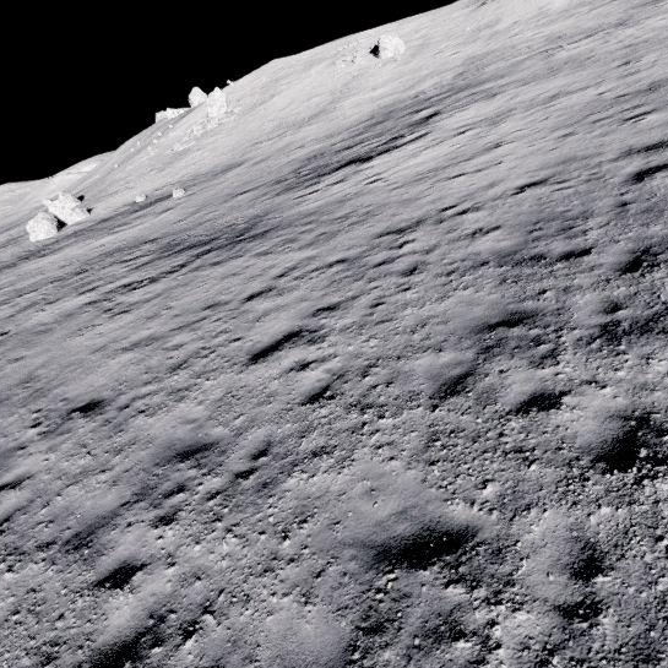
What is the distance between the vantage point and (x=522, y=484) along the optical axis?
170 inches

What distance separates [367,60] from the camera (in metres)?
49.1

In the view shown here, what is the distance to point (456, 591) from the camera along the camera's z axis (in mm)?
3681

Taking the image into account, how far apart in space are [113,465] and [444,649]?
5.95 meters

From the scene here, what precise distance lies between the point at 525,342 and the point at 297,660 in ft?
16.6

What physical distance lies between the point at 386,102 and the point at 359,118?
373 cm

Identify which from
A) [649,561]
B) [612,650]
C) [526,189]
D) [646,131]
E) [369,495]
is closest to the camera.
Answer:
[612,650]

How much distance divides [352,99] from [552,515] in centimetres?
4511

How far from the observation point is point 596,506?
12.9 feet

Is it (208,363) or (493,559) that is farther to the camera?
(208,363)

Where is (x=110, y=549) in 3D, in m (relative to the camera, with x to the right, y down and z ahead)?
(-3.07, 2.96, 5.29)

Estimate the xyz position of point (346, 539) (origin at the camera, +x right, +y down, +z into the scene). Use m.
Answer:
(0.13, 2.31, 4.41)

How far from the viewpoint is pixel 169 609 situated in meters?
4.35

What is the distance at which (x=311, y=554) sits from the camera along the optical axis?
4.39 metres

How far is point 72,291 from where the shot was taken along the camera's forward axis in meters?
18.2

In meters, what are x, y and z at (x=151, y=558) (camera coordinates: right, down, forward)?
(-2.36, 2.88, 4.98)

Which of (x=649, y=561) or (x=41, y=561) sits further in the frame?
(x=41, y=561)

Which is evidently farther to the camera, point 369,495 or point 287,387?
point 287,387

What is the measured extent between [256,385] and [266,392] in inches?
15.1

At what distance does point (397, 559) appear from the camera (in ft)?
13.4

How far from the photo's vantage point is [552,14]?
40.5 metres

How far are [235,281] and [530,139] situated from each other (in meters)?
12.1

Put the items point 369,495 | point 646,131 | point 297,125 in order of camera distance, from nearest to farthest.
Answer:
1. point 369,495
2. point 646,131
3. point 297,125
